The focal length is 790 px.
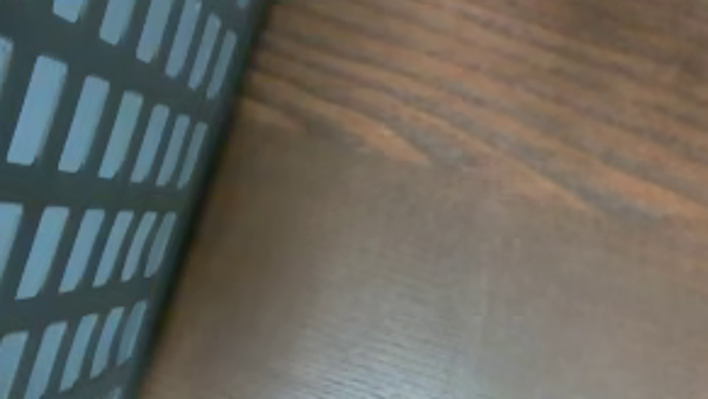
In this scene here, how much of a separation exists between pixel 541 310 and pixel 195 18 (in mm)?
180

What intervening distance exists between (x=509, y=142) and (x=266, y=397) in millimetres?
158

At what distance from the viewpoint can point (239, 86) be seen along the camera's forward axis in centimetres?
37.4

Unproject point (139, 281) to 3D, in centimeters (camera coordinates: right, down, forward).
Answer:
(-8.0, 3.2, 31.2)

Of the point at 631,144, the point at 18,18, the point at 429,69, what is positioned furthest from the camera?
the point at 429,69

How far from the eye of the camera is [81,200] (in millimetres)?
241

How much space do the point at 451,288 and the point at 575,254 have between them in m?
0.06

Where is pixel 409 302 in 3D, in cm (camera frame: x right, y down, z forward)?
(2.5, 4.6, 34.9)

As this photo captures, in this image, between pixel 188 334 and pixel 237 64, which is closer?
pixel 237 64

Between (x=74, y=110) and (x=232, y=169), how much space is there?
151mm

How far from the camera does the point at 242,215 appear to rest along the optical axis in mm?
369

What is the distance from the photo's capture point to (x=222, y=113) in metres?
0.34

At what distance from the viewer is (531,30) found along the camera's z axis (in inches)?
13.64

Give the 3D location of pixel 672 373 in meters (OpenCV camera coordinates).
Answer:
(0.138, 0.075, 0.321)

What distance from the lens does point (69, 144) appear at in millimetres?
224

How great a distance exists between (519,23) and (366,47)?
2.69 inches

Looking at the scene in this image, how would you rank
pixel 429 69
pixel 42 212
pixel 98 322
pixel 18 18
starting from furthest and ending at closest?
pixel 429 69 > pixel 98 322 > pixel 42 212 > pixel 18 18

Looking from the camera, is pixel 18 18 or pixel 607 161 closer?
pixel 18 18

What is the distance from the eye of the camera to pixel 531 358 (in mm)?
335

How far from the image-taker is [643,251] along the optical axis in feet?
1.08

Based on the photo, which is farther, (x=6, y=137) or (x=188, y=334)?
(x=188, y=334)

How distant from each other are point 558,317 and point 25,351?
206 millimetres

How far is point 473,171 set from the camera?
1.140 ft
